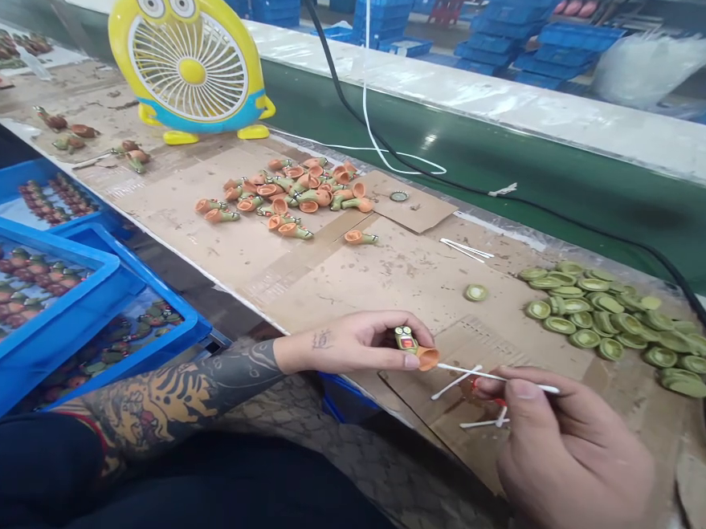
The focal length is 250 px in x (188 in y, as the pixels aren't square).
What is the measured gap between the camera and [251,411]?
34.3cm

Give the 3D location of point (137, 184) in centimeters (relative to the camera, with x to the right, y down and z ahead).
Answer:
(-40.6, -20.0, 41.2)

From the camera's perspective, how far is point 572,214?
53.9 cm

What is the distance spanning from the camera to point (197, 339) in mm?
463

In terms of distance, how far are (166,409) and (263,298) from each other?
0.18 metres

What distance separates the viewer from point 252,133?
1.766 ft

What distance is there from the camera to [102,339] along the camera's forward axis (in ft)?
1.42

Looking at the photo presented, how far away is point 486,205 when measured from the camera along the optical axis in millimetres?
516

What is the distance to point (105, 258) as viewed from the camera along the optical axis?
0.33m

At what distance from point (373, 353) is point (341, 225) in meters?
0.28

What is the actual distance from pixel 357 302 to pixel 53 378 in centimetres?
62.7

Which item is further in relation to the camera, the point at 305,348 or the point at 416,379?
the point at 416,379

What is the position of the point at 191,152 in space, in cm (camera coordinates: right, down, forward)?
(-34.5, -31.8, 48.9)

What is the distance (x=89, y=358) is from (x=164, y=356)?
17.1 cm

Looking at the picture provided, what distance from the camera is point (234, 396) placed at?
0.785 ft

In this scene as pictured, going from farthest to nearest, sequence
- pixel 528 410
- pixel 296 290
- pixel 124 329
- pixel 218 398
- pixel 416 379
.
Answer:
1. pixel 124 329
2. pixel 296 290
3. pixel 416 379
4. pixel 218 398
5. pixel 528 410

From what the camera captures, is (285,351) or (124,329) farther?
(124,329)

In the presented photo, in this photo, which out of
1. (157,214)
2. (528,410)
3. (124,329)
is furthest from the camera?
(124,329)

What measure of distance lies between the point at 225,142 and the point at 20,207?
713mm

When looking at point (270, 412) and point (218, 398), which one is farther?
point (270, 412)

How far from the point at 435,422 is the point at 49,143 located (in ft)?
3.12

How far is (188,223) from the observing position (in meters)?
0.38

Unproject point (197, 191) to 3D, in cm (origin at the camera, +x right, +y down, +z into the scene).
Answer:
(-28.4, -17.7, 41.6)
